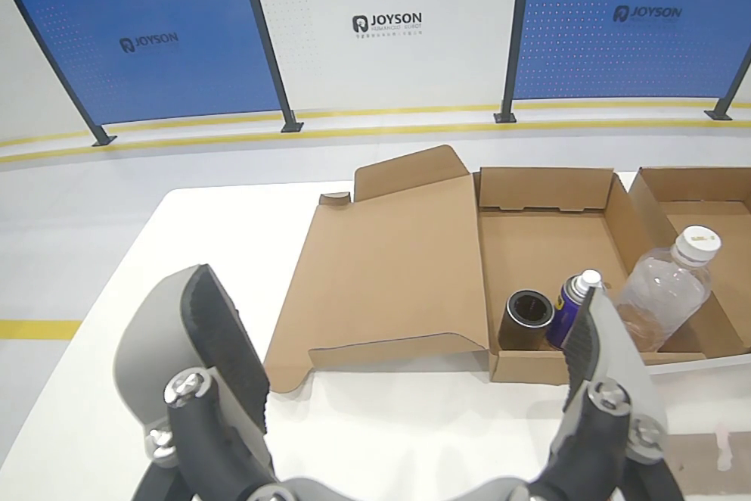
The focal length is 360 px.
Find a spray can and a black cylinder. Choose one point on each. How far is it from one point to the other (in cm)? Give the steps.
Spray can: pixel (569, 288), depth ≈ 37.1 cm
Black cylinder: pixel (529, 311), depth ≈ 40.6 cm
Gap across the image ≈ 4.1 cm
Depth gap = 40.6 - 37.1 = 3.5 cm
Total distance = √(gap across the image² + depth gap²) = √(4.1² + 3.5²) = 5.4 cm
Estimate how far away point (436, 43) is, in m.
2.169
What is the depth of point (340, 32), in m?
2.133
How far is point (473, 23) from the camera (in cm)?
208.0
